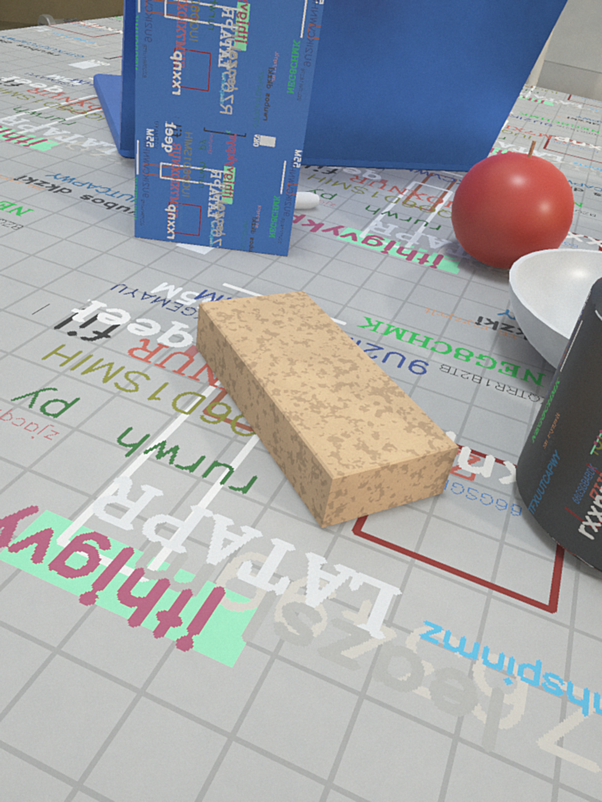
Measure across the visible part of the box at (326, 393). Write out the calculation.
Actual size: about 6.2 cm
Edges: (261, 439), (373, 361)
Size in pixels = sqrt((373 - 261)^2 + (439 - 361)^2) = 136 px
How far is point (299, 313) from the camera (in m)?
0.338
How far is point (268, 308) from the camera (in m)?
0.338
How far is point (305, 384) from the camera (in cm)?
29.0
